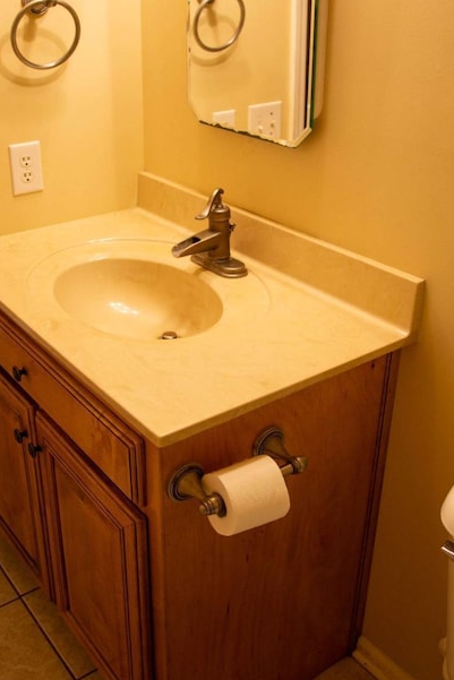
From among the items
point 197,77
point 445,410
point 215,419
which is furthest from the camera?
point 197,77

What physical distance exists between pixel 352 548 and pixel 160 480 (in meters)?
0.60

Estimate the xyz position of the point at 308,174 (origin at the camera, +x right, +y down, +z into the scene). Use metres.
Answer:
(0.16, -0.32, 1.42)

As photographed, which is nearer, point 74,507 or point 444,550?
point 444,550

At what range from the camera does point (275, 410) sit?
121 cm

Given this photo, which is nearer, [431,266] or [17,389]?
[431,266]

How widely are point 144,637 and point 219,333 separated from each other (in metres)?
0.54

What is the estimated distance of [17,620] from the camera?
5.81 ft

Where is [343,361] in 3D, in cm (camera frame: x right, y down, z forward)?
(19, 3, 123)

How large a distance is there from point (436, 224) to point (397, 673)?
3.20 feet

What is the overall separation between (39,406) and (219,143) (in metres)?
0.68

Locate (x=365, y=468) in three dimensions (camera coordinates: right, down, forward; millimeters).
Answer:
(264, 245, 1455)

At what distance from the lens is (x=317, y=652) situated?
1.63 metres

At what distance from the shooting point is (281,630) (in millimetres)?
1504

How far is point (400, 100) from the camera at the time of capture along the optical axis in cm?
120

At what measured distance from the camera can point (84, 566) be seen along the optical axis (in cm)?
145

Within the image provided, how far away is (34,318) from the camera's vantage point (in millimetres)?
1341

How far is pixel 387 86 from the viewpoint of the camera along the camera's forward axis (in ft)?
3.99

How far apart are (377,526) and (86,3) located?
4.25 feet

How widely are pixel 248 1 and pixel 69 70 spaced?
0.46 metres

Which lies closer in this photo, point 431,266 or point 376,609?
point 431,266

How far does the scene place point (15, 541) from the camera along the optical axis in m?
1.81

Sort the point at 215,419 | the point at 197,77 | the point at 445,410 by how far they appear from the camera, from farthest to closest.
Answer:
the point at 197,77, the point at 445,410, the point at 215,419
